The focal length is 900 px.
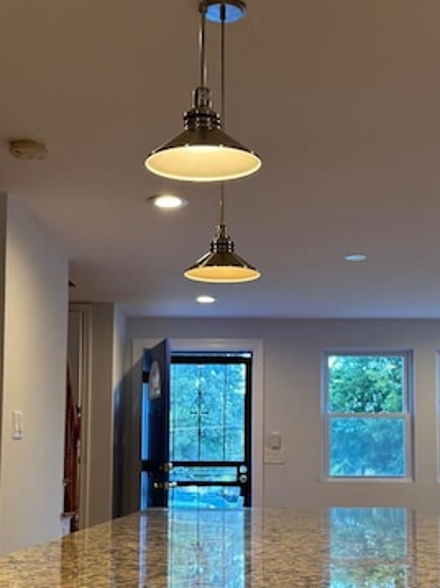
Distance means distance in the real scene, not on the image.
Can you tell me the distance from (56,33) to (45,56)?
16 centimetres

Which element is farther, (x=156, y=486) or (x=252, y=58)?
(x=156, y=486)

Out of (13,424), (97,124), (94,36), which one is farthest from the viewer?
(13,424)

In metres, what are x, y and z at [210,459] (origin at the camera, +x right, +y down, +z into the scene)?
(-0.07, 1.35, 7.26)

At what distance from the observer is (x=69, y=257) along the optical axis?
5167 millimetres

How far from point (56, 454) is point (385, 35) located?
10.1ft

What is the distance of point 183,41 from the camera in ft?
8.38

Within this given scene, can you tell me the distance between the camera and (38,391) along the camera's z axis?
4.45 m

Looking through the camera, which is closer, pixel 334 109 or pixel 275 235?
pixel 334 109

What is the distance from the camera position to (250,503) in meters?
7.11

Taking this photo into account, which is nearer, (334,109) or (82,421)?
(334,109)

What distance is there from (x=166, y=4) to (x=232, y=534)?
4.33 ft

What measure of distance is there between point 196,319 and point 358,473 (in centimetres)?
181

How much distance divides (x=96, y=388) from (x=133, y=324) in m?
0.88

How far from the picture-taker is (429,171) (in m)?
3.57

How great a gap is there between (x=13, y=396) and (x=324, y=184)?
5.39ft

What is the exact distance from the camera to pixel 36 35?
2.55m

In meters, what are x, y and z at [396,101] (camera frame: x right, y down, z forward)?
(0.56, -0.61, 2.91)

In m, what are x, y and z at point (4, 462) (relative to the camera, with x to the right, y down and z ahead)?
(-0.92, 0.72, 3.85)

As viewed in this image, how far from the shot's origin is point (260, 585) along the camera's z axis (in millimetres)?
1220

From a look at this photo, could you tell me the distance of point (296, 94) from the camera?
9.43 feet

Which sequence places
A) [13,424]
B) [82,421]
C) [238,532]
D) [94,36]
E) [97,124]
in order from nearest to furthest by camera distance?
[238,532]
[94,36]
[97,124]
[13,424]
[82,421]

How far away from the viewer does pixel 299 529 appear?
215cm
